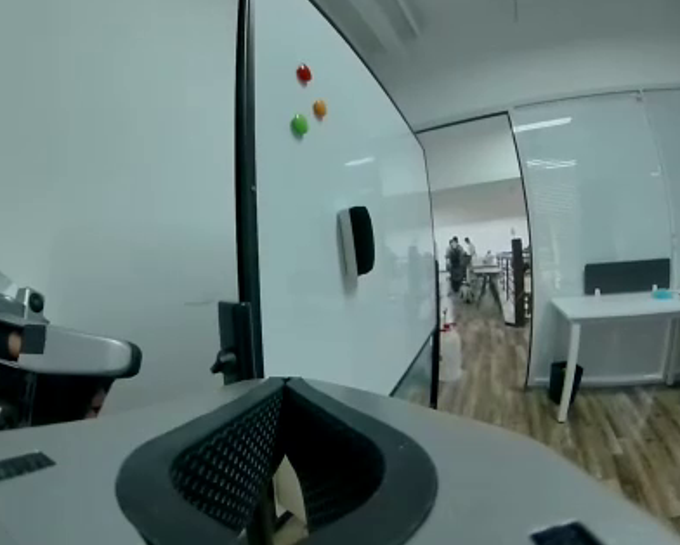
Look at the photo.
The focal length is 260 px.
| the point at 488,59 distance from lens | 1.736 metres. |
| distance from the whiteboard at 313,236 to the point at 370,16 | 2.407 metres. |
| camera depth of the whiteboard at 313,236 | 0.362 metres. |
